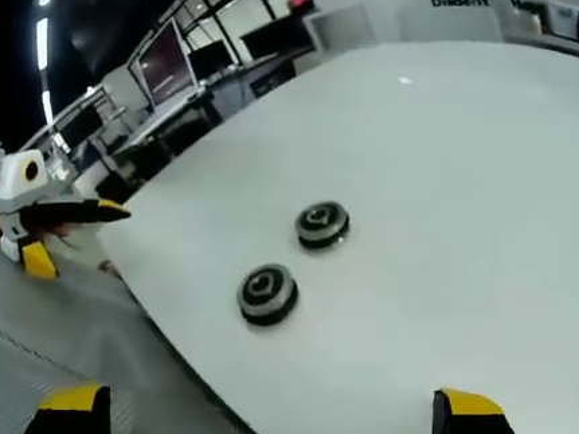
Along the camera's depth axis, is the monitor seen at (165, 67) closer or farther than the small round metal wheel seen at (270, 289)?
farther
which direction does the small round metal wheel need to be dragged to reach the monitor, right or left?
left
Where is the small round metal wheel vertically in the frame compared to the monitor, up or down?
down
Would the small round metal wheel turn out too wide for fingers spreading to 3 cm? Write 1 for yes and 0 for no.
1
